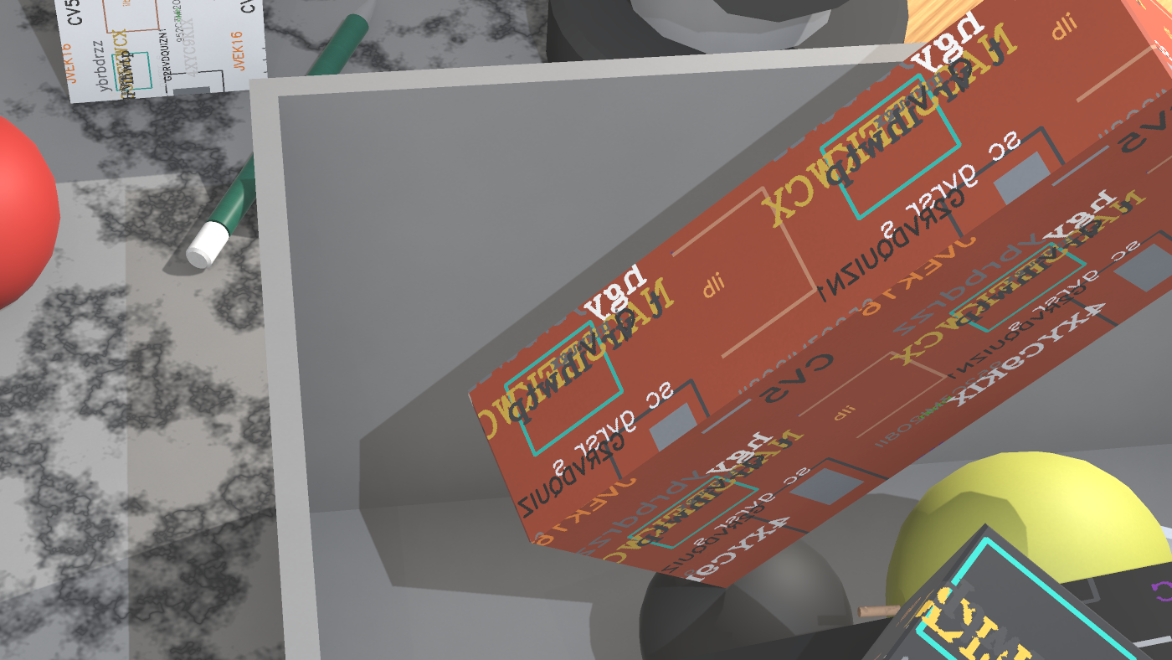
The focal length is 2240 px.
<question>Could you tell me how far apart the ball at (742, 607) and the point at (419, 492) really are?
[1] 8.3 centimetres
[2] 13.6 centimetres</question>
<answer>2</answer>
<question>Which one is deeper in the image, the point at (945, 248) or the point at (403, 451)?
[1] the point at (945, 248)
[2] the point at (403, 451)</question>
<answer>2</answer>
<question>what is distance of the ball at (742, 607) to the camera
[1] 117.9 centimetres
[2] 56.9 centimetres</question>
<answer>2</answer>
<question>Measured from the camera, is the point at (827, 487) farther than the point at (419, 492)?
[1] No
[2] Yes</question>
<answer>1</answer>
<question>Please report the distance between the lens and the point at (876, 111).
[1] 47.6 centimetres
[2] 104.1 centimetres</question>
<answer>1</answer>
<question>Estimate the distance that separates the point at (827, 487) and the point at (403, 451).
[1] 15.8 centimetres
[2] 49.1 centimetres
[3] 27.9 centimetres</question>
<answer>1</answer>
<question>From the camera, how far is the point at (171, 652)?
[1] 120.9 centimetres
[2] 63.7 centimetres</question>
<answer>2</answer>
